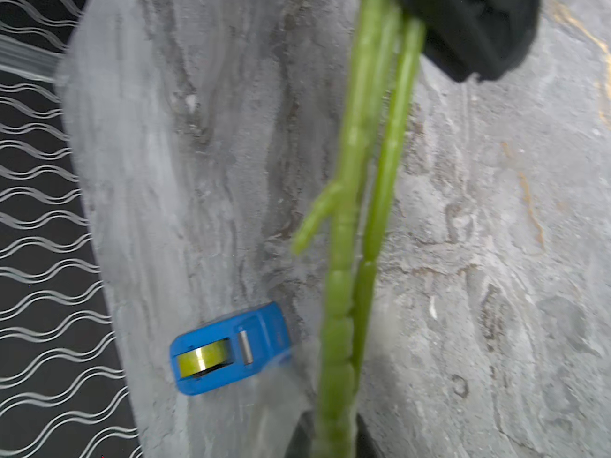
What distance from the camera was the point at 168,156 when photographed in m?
0.391

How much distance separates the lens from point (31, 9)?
0.535m

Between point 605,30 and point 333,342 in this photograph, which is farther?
point 605,30

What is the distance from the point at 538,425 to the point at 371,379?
115mm

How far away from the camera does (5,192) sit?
0.480 m

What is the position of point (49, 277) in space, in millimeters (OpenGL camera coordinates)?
(-348, -62, -477)

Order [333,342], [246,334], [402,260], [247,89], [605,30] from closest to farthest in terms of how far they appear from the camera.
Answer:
[333,342] < [605,30] < [402,260] < [246,334] < [247,89]

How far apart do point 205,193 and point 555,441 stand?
354mm

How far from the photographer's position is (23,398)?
0.419m

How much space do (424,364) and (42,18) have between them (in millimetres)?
723

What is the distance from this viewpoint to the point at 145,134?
41.5 centimetres

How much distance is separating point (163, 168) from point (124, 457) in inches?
14.54

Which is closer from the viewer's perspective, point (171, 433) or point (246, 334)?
point (246, 334)

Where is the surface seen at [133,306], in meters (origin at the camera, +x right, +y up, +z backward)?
(-0.238, -0.102, -0.474)

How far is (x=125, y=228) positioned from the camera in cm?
47.0

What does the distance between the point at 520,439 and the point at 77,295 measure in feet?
1.803

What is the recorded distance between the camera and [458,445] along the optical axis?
0.716 feet

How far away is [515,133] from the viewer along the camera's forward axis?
17.7cm

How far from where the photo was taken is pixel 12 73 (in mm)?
532

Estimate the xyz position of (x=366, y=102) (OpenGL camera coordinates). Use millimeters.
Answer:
(13, 24, -63)

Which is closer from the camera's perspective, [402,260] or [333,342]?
[333,342]

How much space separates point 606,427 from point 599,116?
0.165 m

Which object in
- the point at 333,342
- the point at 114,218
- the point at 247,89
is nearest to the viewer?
the point at 333,342
